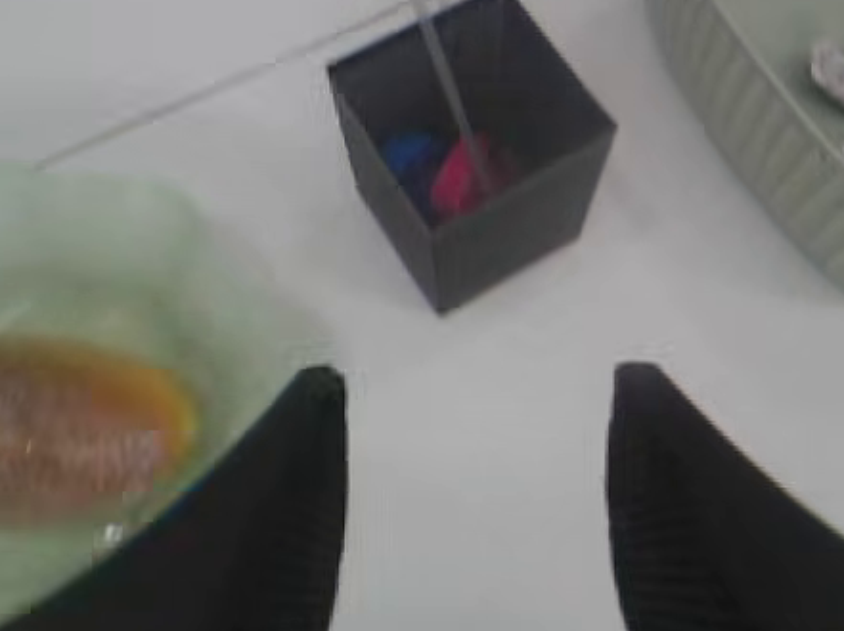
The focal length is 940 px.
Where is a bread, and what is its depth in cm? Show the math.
Position in the image: (35, 427)
Opposite edges: (42, 337), (42, 526)
Span in the image = 526 − 337 = 189 px
Physical span ≈ 6.4 cm
Distance from the camera = focal length × physical span / span in the image = 940 × 6.4 / 189 = 31.8 cm
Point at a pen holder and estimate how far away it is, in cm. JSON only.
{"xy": [487, 224], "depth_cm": 30.9}
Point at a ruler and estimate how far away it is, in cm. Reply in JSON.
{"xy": [443, 23], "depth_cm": 32.7}
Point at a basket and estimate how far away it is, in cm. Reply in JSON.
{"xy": [749, 65], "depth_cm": 33.9}
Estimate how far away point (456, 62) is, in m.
0.349
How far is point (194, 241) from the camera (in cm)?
35.1
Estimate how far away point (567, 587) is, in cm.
34.9
